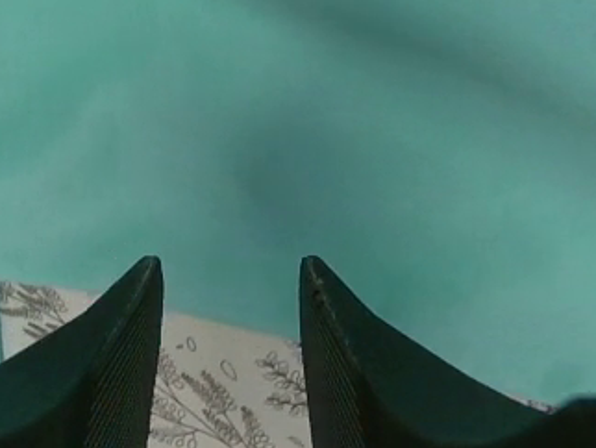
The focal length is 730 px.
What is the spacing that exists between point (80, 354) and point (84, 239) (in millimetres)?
117

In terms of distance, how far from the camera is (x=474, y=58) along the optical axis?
0.16 meters

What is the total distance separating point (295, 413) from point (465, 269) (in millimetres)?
67

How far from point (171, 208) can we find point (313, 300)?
82 mm

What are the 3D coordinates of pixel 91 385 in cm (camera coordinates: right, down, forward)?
(-2.3, 1.8, 8.1)

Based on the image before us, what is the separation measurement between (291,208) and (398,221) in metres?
0.03

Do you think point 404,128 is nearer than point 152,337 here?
No

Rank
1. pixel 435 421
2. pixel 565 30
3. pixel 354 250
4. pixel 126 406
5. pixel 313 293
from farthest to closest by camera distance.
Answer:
pixel 354 250
pixel 565 30
pixel 313 293
pixel 126 406
pixel 435 421

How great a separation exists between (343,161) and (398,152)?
13mm

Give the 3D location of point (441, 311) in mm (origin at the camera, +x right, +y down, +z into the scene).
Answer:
(36, 22, 189)

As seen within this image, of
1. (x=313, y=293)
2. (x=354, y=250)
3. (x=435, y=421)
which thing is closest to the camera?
(x=435, y=421)

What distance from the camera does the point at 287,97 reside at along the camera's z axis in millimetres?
173

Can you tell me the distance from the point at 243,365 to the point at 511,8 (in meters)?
0.12

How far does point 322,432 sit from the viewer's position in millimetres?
110

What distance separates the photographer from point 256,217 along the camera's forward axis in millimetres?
188

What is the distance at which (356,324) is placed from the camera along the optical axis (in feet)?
0.35

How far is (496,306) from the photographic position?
0.603ft

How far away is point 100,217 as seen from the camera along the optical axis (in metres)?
0.20

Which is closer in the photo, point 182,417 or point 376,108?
point 376,108

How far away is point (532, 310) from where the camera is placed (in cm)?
18.2

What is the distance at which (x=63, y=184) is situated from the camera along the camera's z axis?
197mm

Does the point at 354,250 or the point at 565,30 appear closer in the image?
the point at 565,30

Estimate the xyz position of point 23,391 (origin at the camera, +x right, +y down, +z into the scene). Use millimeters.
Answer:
(-30, 18, 79)
